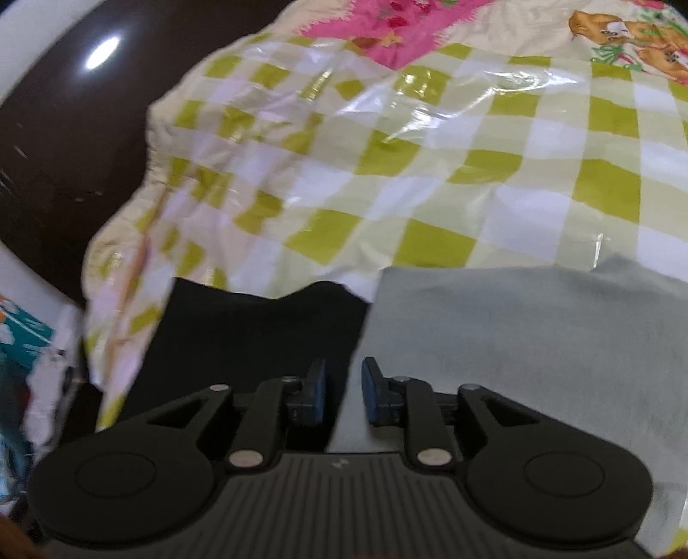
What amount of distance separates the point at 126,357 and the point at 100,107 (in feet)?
1.849

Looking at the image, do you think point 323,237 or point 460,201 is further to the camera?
point 323,237

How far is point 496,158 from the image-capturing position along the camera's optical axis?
23.8 centimetres

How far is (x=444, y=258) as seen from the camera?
0.207 m

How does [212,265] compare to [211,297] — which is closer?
[211,297]

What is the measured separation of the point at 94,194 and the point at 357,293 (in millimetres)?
657

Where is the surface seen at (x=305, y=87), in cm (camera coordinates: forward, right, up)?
(42.4, -4.9, 31.3)

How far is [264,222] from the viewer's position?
13.21 inches

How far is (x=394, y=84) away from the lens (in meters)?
0.300

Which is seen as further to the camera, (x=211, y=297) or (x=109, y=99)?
(x=109, y=99)

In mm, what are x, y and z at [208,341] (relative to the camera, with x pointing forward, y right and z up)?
(224, -95, -38)

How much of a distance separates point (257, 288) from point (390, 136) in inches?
8.13

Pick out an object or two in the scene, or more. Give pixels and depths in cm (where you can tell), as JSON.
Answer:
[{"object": "grey pants", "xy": [538, 344]}, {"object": "checked bed", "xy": [430, 172], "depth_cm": 26.7}]

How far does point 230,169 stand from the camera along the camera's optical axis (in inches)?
16.19

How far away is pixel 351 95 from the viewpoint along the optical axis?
352 millimetres

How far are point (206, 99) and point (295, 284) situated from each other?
41.3 cm

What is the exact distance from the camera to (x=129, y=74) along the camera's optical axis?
48.4 centimetres

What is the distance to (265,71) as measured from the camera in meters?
0.441
